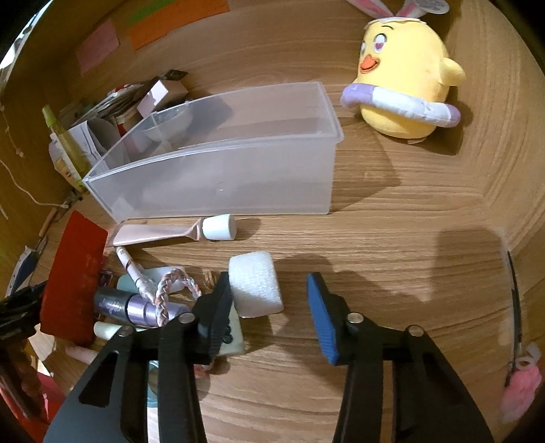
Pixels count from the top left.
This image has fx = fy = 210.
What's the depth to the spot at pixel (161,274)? I'd say 14.7 cm.
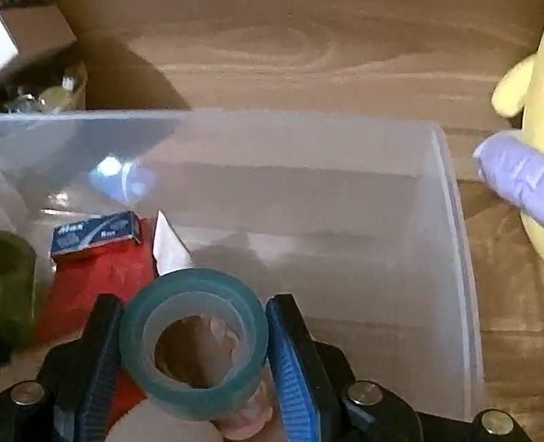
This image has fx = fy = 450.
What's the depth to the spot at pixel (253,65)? I'd say 29.4 cm.
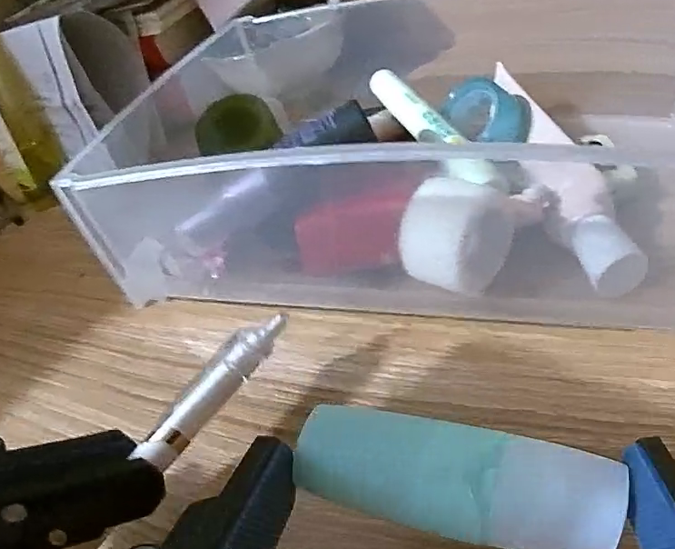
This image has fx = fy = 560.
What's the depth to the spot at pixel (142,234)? I'd say 22.6 cm.
